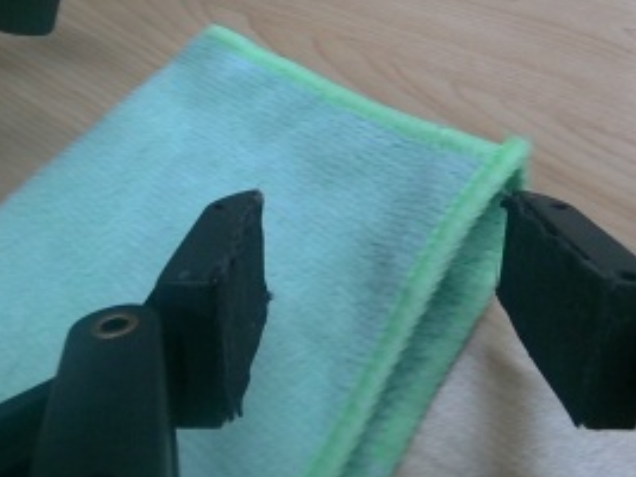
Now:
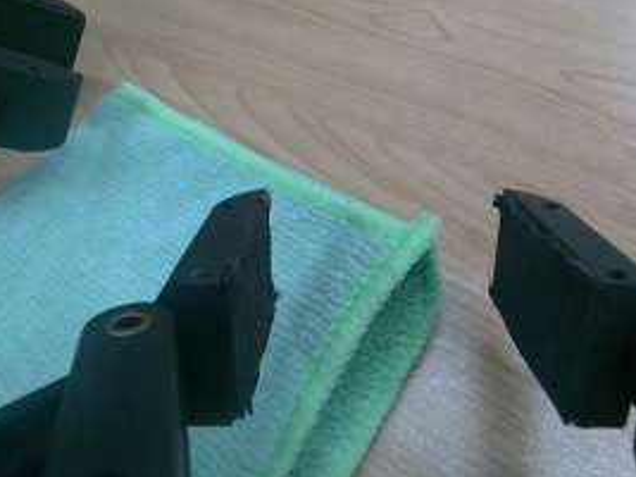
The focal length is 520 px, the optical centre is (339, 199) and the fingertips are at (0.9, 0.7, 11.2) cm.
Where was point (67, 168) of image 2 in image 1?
[159, 101]
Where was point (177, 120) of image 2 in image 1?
[267, 57]
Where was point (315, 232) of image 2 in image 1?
[408, 156]
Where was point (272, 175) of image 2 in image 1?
[362, 107]
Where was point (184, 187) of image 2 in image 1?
[277, 117]
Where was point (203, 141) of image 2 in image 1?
[294, 77]
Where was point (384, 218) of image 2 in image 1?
[477, 141]
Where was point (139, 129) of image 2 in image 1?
[231, 66]
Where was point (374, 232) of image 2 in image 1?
[469, 152]
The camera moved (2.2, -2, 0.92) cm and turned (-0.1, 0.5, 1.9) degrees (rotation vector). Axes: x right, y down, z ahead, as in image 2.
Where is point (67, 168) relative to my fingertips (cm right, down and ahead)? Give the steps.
Same point in image 1: (159, 101)
Lens distortion: small
Corrected for the turn = (159, 101) rotated by (0.1, -0.5, -1.9) degrees = (151, 106)
Disparity in x = 151 - 67 = 84 px
Pixels from centre = 151 - 339 = -188 px
Depth = (focal length · move right - pixels from centre · move ahead) / disparity = (520 · 2.2 - (-188) · 0.92) / 84 = (1144 - (-172.96)) / 84 = 1316.96 / 84 = 15.7 cm
Right of the camera = (x - centre x) · depth / focal length = (67 - 339) · 15.7 / 520 = -8.2 cm
Down from the camera = (y - centre y) · depth / focal length = (168 - 199) · 15.7 / 520 = -0.9 cm
From the fingertips = (right, down, depth) - fingertips = (-8.2, -0.9, 15.7) - (0.9, 0.7, 11.2) = (-9.1, -1.6, 4.5) cm
Between the fingers? no
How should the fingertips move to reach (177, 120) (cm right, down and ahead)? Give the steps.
Same point in image 1: (267, 57)
Lens distortion: small
Corrected for the turn = (267, 57) rotated by (0.1, -0.5, -1.9) degrees = (258, 58)
Disparity in x = 258 - 177 = 81 px
Pixels from centre = 258 - 339 = -81 px
Depth = (focal length · move right - pixels from centre · move ahead) / disparity = (520 · 2.2 - (-81) · 0.92) / 81 = (1144 - (-74.52)) / 81 = 1218.52 / 81 = 15.0 cm
Right of the camera = (x - centre x) · depth / focal length = (177 - 339) · 15.0 / 520 = -4.7 cm
Down from the camera = (y - centre y) · depth / focal length = (120 - 199) · 15.0 / 520 = -2.3 cm
From the fingertips = (right, down, depth) - fingertips = (-4.7, -2.3, 15.0) - (0.9, 0.7, 11.2) = (-5.6, -3.0, 3.8) cm
Between the fingers? no
